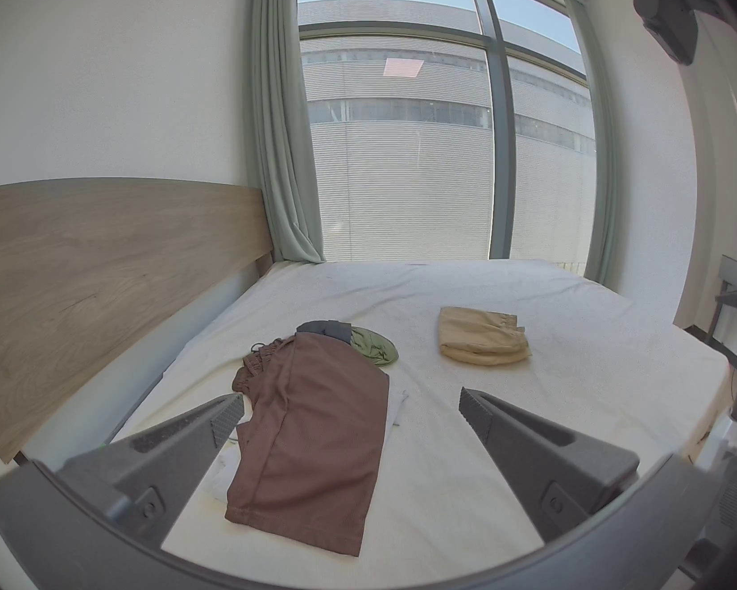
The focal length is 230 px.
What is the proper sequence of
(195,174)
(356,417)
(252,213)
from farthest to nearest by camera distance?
(252,213), (195,174), (356,417)

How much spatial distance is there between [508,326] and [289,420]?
1.998 feet

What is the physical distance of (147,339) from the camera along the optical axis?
1.402ft

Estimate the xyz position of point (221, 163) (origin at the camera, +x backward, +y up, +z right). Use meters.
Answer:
(-0.829, 0.597, -0.662)

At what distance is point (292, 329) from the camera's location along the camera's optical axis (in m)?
0.660

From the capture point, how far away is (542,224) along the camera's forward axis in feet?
5.064

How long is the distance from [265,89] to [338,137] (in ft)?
1.782

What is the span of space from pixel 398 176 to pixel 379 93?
585 millimetres

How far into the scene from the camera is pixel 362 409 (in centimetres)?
38.9

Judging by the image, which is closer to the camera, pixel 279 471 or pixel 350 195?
pixel 279 471

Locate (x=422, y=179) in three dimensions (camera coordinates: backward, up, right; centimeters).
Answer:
(-144.3, 77.7, 37.5)

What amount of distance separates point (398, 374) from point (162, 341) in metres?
0.625

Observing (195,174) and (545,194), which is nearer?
(195,174)

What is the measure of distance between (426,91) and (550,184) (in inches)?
46.11

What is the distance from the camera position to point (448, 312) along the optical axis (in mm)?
727

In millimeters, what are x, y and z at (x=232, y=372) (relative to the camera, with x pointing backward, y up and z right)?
(-465, -183, -307)

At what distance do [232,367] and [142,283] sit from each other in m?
0.313

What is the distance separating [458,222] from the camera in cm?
157.5

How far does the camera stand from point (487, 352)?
1.770 ft

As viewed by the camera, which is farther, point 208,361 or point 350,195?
point 350,195

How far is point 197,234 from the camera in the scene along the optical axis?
2.117 ft

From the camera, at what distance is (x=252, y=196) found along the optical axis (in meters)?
1.093

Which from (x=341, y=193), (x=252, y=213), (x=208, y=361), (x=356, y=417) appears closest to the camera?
(x=356, y=417)
